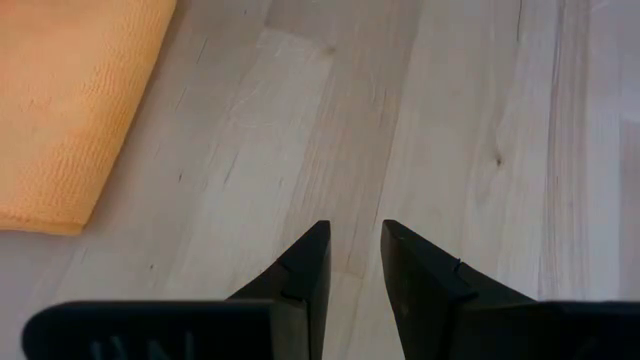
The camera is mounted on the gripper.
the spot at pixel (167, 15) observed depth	7 inches
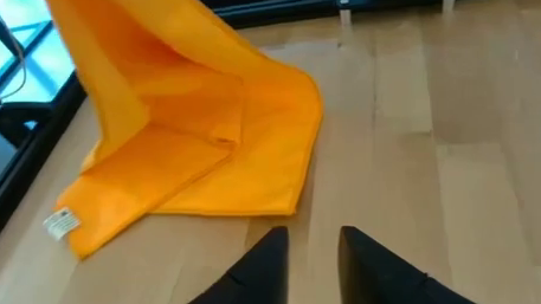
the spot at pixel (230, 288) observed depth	3 inches
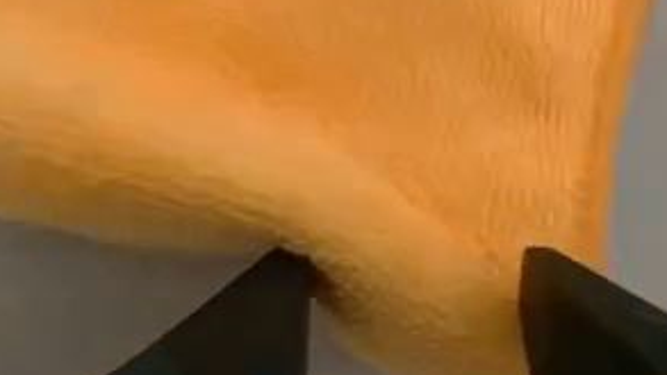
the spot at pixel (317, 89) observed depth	5 inches
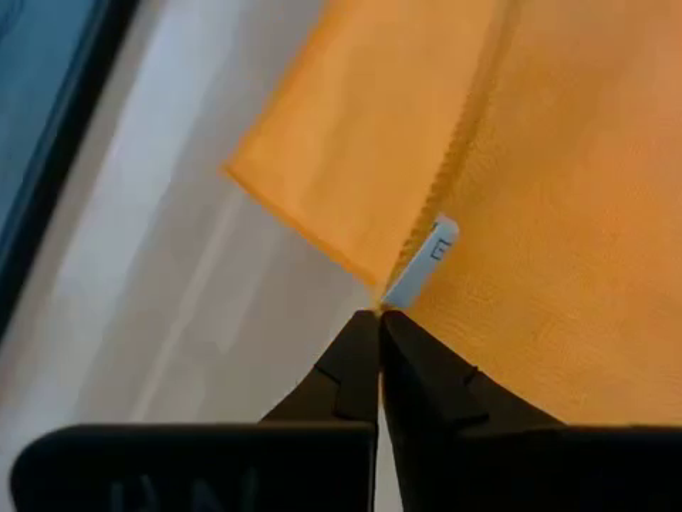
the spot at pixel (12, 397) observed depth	12 inches
